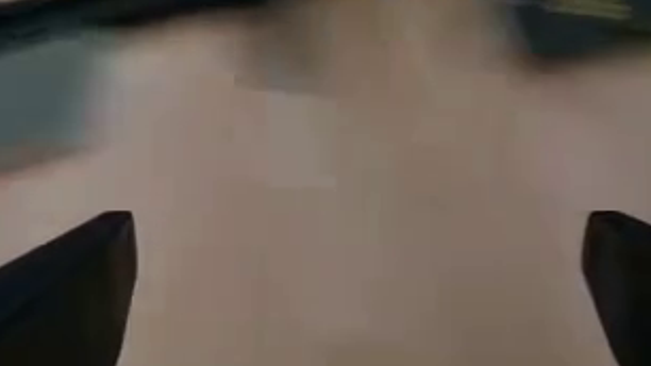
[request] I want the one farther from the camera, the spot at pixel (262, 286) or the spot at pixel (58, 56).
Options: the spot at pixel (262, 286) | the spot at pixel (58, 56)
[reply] the spot at pixel (58, 56)
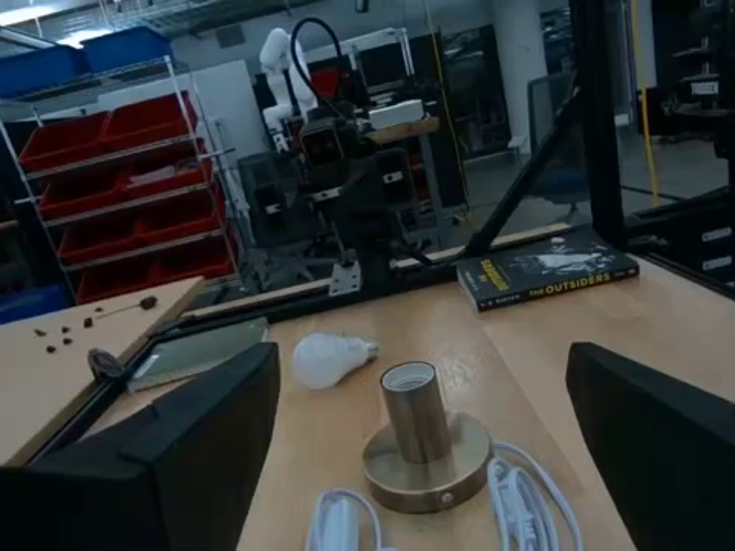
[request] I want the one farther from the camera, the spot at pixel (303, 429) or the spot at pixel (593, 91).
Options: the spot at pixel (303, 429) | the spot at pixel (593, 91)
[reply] the spot at pixel (593, 91)
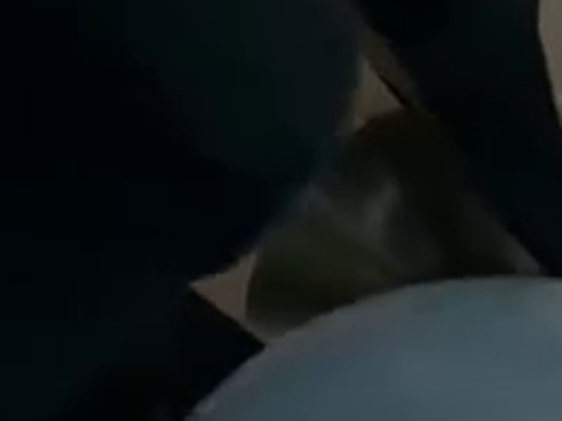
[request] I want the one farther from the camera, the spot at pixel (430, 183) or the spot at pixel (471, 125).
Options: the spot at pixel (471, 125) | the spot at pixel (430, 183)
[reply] the spot at pixel (430, 183)
